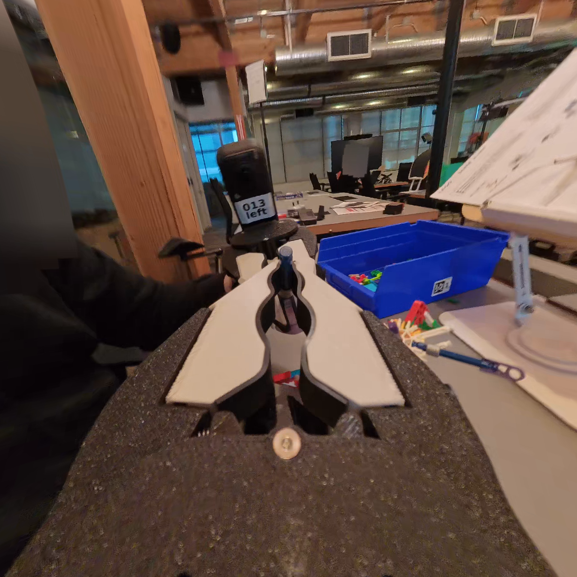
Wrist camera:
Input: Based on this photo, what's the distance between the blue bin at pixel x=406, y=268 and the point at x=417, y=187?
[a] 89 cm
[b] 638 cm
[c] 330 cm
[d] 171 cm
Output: [c] 330 cm
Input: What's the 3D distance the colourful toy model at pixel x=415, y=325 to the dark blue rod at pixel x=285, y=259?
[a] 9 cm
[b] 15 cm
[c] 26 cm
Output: [b] 15 cm
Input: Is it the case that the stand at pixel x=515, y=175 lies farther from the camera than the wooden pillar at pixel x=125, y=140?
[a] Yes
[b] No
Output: [b] No
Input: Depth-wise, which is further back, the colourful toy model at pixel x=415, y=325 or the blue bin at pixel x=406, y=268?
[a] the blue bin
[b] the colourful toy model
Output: [a] the blue bin
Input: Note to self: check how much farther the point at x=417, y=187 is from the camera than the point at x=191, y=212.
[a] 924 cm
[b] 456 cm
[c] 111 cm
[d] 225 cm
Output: [d] 225 cm
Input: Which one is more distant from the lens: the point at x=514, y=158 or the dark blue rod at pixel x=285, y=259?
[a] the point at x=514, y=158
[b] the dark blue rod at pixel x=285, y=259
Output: [a] the point at x=514, y=158
